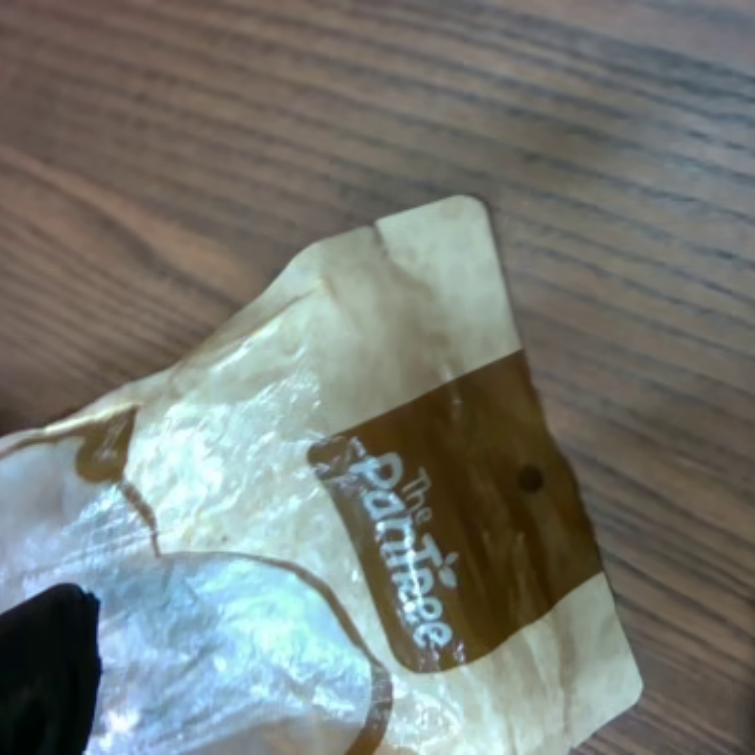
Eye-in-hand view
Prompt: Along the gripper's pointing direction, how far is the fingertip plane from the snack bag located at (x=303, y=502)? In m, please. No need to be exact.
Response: 0.07 m.

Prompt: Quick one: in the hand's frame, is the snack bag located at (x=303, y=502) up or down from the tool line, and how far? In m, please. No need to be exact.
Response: 0.03 m down.

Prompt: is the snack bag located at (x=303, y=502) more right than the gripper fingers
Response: No.

